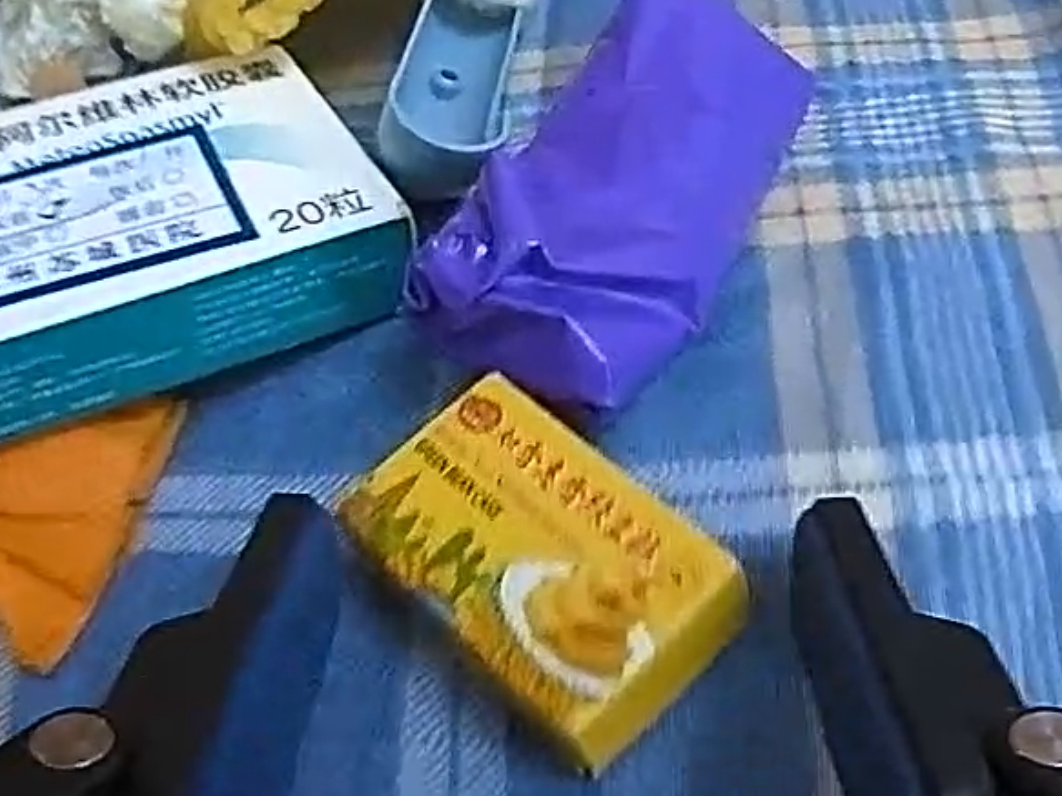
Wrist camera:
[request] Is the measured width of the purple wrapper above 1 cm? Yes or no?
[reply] Yes
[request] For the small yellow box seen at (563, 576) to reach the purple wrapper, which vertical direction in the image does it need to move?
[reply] Up
